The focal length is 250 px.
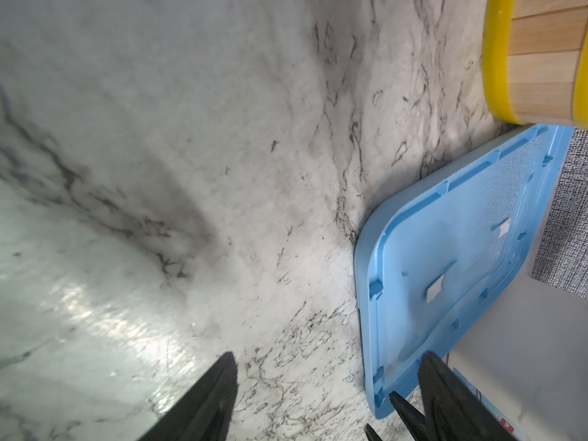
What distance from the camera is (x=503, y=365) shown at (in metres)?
0.289

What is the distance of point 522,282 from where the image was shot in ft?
1.167

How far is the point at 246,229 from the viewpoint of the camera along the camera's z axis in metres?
0.115

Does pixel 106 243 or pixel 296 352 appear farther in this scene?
pixel 296 352

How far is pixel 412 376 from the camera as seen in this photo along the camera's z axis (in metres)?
0.270

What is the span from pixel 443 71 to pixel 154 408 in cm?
23.0

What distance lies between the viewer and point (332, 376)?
0.198m

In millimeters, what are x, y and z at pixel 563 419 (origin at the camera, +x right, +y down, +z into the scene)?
(291, 202, 223)

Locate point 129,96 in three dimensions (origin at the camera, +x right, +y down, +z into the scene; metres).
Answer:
(-0.048, -0.034, 0.082)

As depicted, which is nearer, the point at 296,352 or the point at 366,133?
the point at 366,133

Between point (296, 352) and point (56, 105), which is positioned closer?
point (56, 105)

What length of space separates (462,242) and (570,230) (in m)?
0.433

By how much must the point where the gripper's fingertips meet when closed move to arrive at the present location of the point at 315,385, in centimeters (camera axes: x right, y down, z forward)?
(0.5, 6.8, 9.7)

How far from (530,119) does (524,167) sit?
111 millimetres

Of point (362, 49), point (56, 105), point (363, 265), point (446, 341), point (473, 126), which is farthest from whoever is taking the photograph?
point (446, 341)

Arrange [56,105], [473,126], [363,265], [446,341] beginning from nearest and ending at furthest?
1. [56,105]
2. [363,265]
3. [473,126]
4. [446,341]

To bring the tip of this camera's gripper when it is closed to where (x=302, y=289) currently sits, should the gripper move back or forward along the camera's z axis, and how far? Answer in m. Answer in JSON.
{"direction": "forward", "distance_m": 0.054}

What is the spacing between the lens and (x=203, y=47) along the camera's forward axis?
0.086m

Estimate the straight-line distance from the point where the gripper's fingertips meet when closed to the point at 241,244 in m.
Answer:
0.061

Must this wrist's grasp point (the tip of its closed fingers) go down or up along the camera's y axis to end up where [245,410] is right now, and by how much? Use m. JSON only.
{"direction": "down", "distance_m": 0.059}

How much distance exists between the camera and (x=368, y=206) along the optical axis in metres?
0.149

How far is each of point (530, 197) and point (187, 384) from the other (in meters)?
0.408

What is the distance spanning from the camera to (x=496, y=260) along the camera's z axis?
0.299m

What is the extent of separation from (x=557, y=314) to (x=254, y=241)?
1.462 ft

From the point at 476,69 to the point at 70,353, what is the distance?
25.3cm

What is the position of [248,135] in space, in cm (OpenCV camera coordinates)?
(-1.7, -3.1, 10.2)

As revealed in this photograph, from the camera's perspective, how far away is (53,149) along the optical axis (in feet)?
0.260
